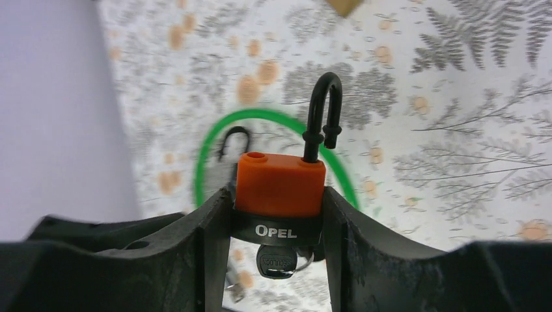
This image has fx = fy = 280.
Tell me the depth offset from the orange padlock located at (280, 182) to point (530, 153). (Unit: inches)

about 3 inches

i need the depth for the point located at (278, 262)
(Unit: inches)

about 6 inches

Point (58, 57) — depth in inches?

about 24 inches

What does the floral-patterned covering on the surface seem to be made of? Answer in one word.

Fabric

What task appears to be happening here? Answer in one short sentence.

A gripper is holding a small object above a patterned surface.

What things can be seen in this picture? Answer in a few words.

Gripper fingers, orange and black object, green ring, patterned cloth

